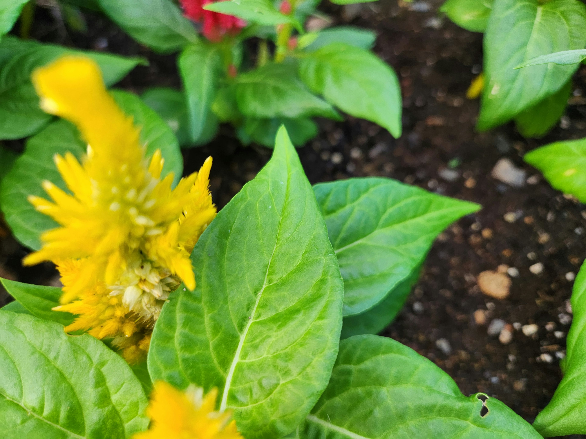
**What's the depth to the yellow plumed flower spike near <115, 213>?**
It's 11.0 centimeters away.

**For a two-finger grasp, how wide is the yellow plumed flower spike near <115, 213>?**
Just about 4.3 centimeters.

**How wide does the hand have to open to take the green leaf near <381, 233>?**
Close to 4.2 centimeters.

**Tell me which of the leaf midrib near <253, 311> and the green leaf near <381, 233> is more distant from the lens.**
The green leaf is the more distant one.

